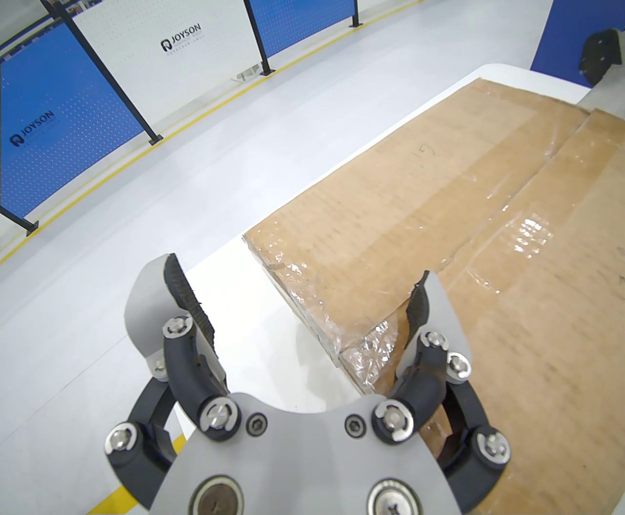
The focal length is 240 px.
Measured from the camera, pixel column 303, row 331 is 0.29m away.
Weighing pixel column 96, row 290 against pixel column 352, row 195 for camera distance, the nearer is pixel column 352, row 195.
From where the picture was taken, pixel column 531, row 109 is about 0.20m away.
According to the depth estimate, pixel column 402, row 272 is 0.11m from the camera.
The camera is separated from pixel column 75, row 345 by 1.17m.
